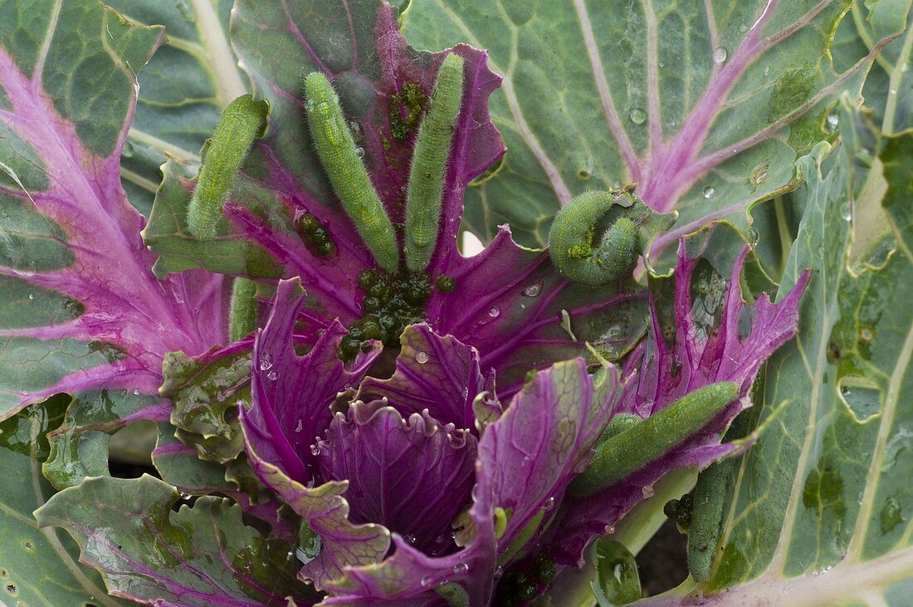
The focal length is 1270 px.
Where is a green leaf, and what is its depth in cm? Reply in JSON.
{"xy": [172, 545], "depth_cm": 16.6}
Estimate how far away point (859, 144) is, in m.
0.144
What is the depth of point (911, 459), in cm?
14.8
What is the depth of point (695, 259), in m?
0.172
